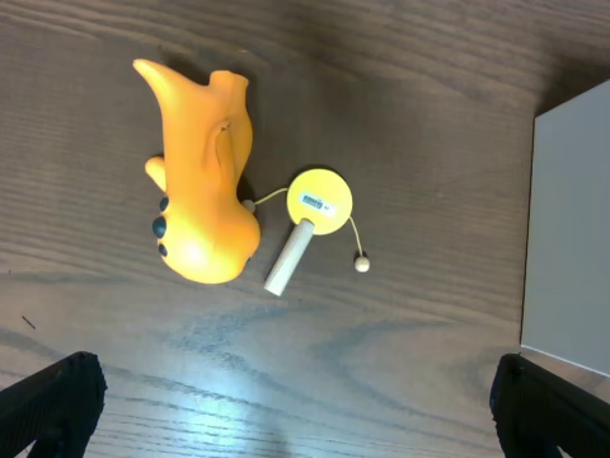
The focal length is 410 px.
distance from camera to pixel (461, 177)? In centimetres, please.
Answer:
It's 33.5 centimeters away.
distance camera pixel (6, 144)
In centimetres, please.
Answer:
30.5 centimeters.
Distance of pixel (414, 113) from the lens? In centimetres, please.
Answer:
Maybe 33.5 centimeters.
How far away from the viewer does pixel (609, 24) sit? In centimetres, please.
Answer:
The depth is 35.6 centimeters.
Can you tell me whether pixel (474, 87) or pixel (10, 370) is closer to the camera?
Answer:
I'd say pixel (10, 370).
How far does pixel (121, 339) lie from the point of view of this shot? In centimetres, please.
Answer:
30.3 centimeters or so.
What's the distance between pixel (609, 24) and pixel (121, 339)? In centimetres, please.
Answer:
Estimated: 47.5 centimeters.
